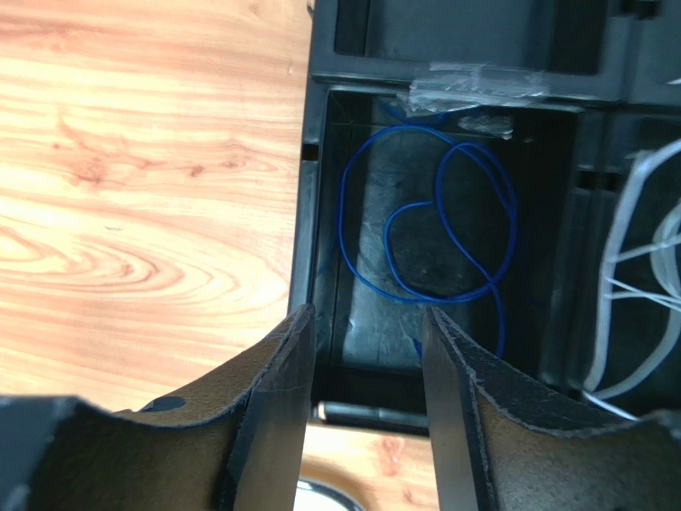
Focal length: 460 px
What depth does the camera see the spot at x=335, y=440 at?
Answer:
~29.0 cm.
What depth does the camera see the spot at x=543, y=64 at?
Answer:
~24.3 cm.
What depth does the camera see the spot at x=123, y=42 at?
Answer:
~28.1 cm.
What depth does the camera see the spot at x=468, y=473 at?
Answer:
~7.5 cm.
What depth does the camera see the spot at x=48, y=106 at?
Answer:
~29.3 cm.
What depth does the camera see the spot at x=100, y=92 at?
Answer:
~28.7 cm.
